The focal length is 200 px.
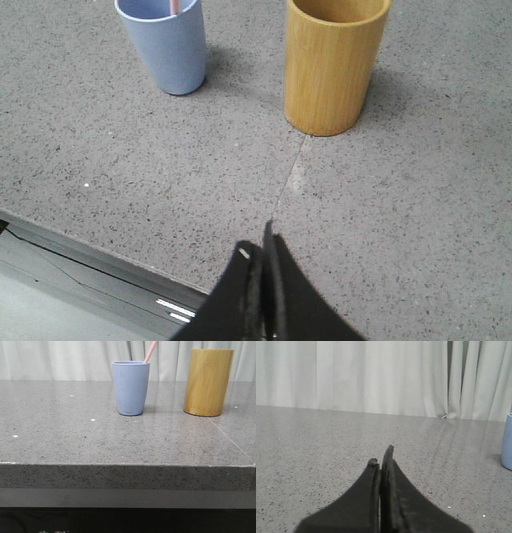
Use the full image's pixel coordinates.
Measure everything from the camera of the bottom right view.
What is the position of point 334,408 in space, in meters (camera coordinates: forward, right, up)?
(0.778, -0.199, 0.078)

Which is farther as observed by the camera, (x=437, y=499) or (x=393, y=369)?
(x=393, y=369)

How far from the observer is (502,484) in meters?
0.34

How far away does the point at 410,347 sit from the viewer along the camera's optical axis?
0.72m

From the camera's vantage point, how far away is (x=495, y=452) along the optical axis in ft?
1.58

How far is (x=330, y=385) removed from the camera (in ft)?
2.46

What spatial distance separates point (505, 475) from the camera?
0.37 m

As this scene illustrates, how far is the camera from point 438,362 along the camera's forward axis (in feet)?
2.41

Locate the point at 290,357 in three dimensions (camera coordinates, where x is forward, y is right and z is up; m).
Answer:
(0.712, -0.340, 0.255)

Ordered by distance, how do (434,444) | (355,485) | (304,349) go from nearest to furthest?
1. (355,485)
2. (434,444)
3. (304,349)

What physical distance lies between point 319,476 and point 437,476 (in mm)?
199

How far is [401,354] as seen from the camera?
728mm

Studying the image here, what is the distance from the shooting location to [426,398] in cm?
78.4

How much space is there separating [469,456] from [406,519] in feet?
1.39

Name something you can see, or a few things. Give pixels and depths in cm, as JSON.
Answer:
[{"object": "worktop", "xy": [316, 445], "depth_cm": 43.8}]

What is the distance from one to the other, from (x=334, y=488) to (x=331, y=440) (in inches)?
7.88

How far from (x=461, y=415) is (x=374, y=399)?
0.37m

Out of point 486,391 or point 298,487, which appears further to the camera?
point 486,391
